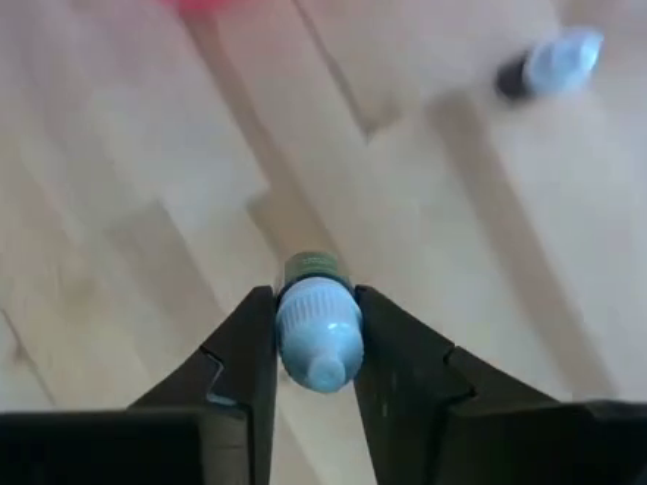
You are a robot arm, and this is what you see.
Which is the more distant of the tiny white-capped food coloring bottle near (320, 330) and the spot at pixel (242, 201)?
the spot at pixel (242, 201)
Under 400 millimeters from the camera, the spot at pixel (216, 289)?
yes
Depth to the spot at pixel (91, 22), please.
185 millimeters
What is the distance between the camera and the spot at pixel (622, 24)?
198 millimeters
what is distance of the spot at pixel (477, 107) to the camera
199 millimeters
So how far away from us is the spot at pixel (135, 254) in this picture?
198 millimeters
